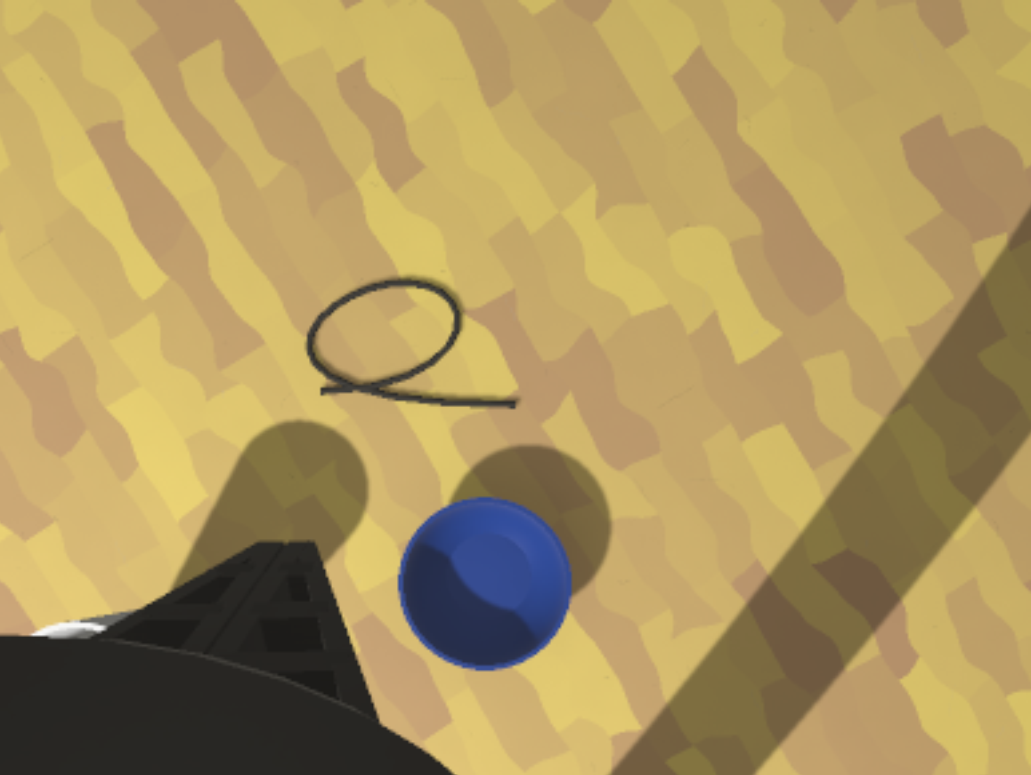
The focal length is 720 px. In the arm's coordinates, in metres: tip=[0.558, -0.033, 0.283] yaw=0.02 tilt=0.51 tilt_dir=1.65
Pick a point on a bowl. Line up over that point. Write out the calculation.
Bowl: at (484, 583)
Spot straight below the gripper: (469, 493)
Error right in the picture ≈ 0.009 m
Error up in the picture ≈ -0.056 m
Picture right, in the arm's axes = (cos(yaw), sin(yaw)) = (cos(0.02), sin(0.02)) = (1.000, 0.020)
Picture up, in the arm's axes = (-sin(yaw), cos(yaw)) = (-0.020, 1.000)
Move = error right * picture right + error up * picture up = 0.009 * (1.000, 0.020) + (-0.056) * (-0.020, 1.000) = (0.010, -0.056) m
Goal = tip + move = (0.558, -0.033) + (0.010, -0.056) = (0.568, -0.089) m
Length of the move = sqrt(0.010^2 + (-0.056)^2) = 0.057 m
Lined up already (within 0.02 m)? 0.057 >= 0.02, so no
